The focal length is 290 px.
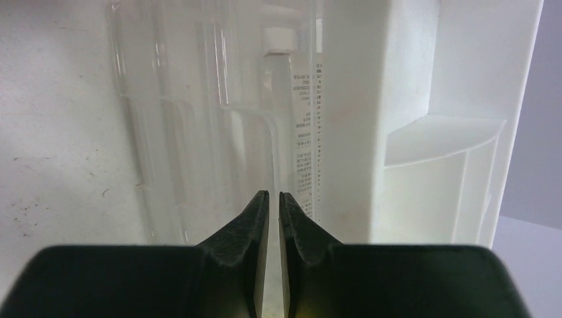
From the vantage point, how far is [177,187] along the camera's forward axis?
0.932 ft

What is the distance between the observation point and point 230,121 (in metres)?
0.286

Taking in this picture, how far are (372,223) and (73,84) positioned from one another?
9.23 inches

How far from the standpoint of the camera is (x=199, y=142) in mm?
282

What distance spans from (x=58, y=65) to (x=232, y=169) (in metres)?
0.167

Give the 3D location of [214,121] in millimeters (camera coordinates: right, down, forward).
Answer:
(-63, -36, 282)

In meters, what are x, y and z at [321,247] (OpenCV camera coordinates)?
(0.012, 0.024, 0.079)

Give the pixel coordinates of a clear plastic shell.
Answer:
(199,119)

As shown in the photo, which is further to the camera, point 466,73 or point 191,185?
point 191,185

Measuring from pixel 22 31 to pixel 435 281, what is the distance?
0.266 m

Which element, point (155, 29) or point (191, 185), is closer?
point (155, 29)

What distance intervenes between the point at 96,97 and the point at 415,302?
26.5 centimetres

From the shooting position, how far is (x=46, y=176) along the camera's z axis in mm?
213

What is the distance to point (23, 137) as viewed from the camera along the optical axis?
0.655ft

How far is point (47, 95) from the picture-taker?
20.6 centimetres

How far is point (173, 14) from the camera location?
0.794 ft

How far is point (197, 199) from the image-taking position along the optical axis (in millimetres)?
296

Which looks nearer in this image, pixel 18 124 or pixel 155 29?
pixel 18 124
